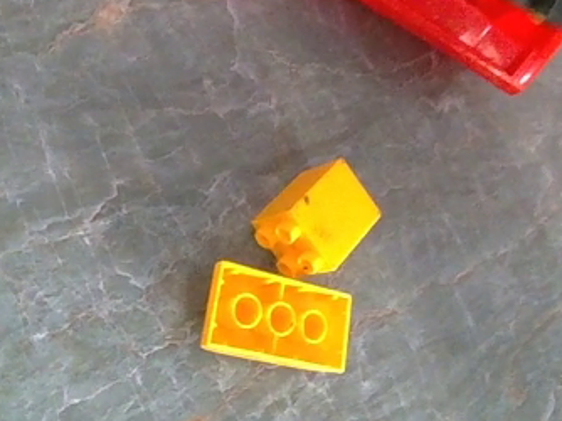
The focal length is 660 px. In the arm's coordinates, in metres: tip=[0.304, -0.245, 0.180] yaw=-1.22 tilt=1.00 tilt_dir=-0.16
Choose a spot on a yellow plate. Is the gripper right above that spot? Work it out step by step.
Yellow plate: at (278, 317)
Spot straight below the gripper: (5, 370)
Offset right in the picture: about 0.095 m
Offset up in the picture: about 0.021 m
Picture right, in the arm's axes = (cos(yaw), sin(yaw)) = (cos(-1.22), sin(-1.22)) = (0.344, -0.939)
Picture up, in the arm's axes = (-sin(yaw), cos(yaw)) = (0.939, 0.344)
Move = offset right * picture right + offset up * picture up = 0.095 * (0.344, -0.939) + 0.021 * (0.939, 0.344) = (0.052, -0.082) m
Target = tip + move = (0.304, -0.245) + (0.052, -0.082) = (0.356, -0.327) m
Distance to move = sqrt(0.052^2 + (-0.082)^2) = 0.097 m
Lined up (within 0.02 m)? 0.097 >= 0.02, so no
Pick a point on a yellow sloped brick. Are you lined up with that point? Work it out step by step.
Yellow sloped brick: at (318, 214)
Spot straight below the gripper: (5, 370)
Offset right in the picture: about 0.106 m
Offset up in the picture: about 0.061 m
Picture right, in the arm's axes = (cos(yaw), sin(yaw)) = (cos(-1.22), sin(-1.22)) = (0.344, -0.939)
Picture up, in the arm's axes = (-sin(yaw), cos(yaw)) = (0.939, 0.344)
Move = offset right * picture right + offset up * picture up = 0.106 * (0.344, -0.939) + 0.061 * (0.939, 0.344) = (0.094, -0.079) m
Target = tip + move = (0.304, -0.245) + (0.094, -0.079) = (0.398, -0.324) m
Distance to move = sqrt(0.094^2 + (-0.079)^2) = 0.123 m
Lined up (within 0.02 m)? 0.123 >= 0.02, so no
